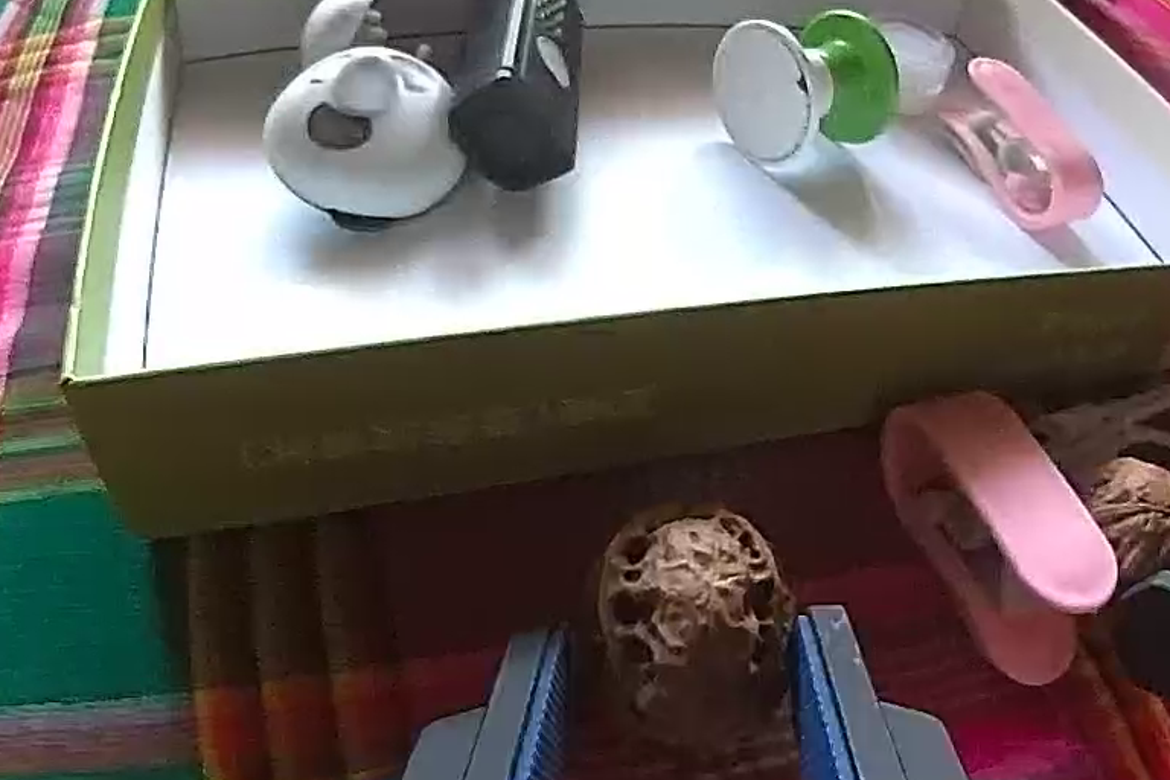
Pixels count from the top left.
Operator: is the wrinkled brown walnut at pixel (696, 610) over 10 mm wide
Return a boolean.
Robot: true
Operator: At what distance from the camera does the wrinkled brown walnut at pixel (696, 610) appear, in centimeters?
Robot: That's 11.0 cm.
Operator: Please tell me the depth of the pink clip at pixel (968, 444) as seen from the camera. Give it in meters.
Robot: The pink clip at pixel (968, 444) sits about 0.142 m away.
